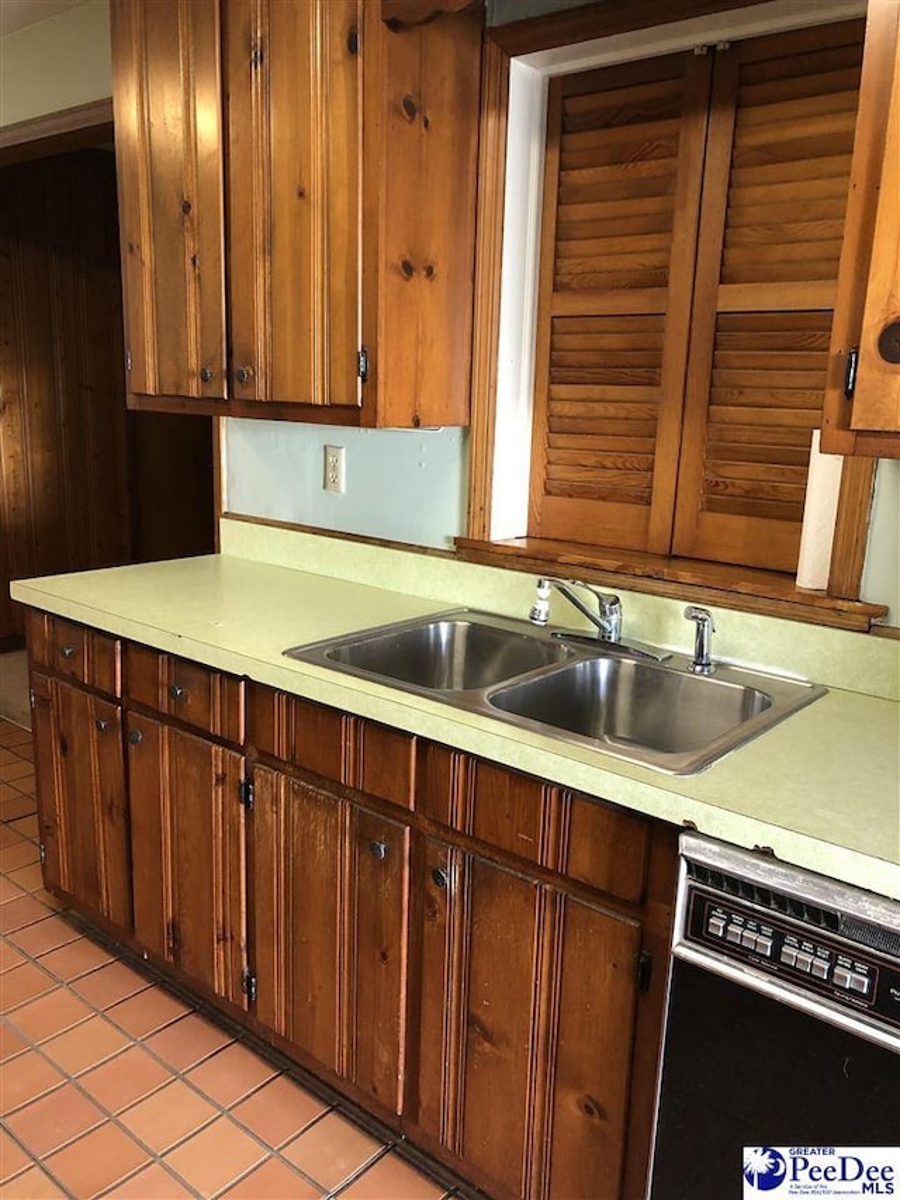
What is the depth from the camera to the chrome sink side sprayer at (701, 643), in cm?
171.2
